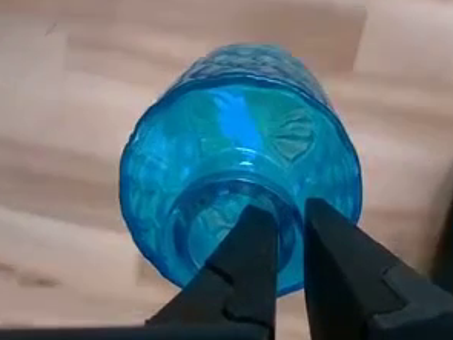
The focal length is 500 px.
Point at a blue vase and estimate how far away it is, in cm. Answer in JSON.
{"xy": [238, 143], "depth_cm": 11.4}
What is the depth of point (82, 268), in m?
0.345
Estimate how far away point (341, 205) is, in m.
0.117
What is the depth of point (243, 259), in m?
0.077
